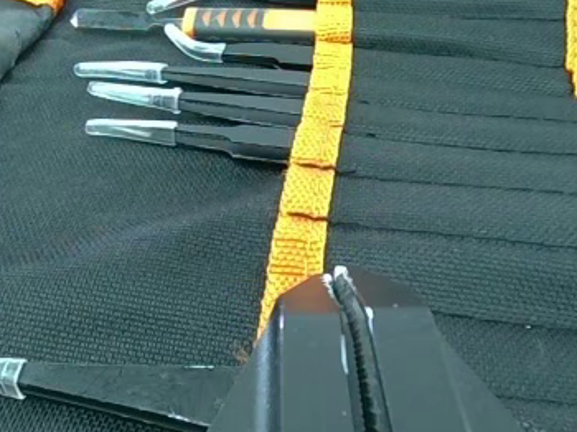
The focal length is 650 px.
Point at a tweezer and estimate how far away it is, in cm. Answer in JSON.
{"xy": [264, 111], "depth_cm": 16.0}
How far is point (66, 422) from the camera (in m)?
0.107
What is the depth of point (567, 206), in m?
0.132
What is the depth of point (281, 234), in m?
0.129
